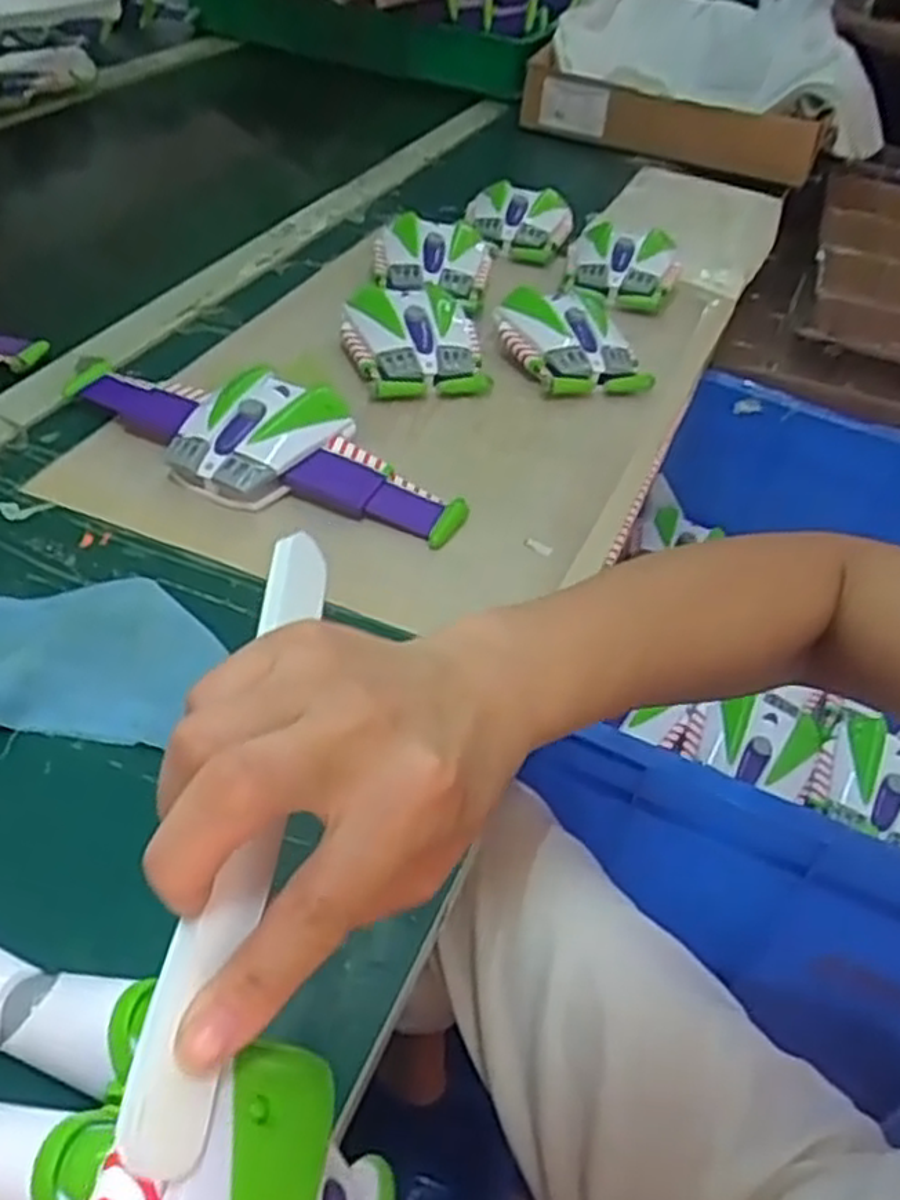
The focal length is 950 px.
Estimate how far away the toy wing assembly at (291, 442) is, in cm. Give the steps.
Edge pixels: (68, 383), (468, 511)
Physical size ≈ 27.7 cm
Size in pixels = √((468 - 68)² + (511 - 383)²) = 420 px
Distance = focal length · physical size / size in pixels = 950 · 27.7 / 420 = 62.7 cm
